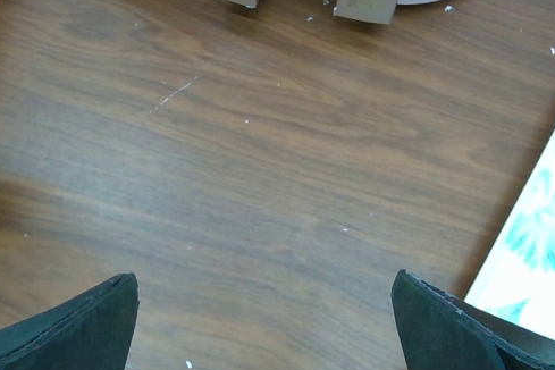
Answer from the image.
For alignment with the floral tray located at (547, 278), is a left correction of the hand required?
Answer: nope
Teleop check — nudging the hand 0.06 metres forward, would it still be short of the floral tray?
Answer: yep
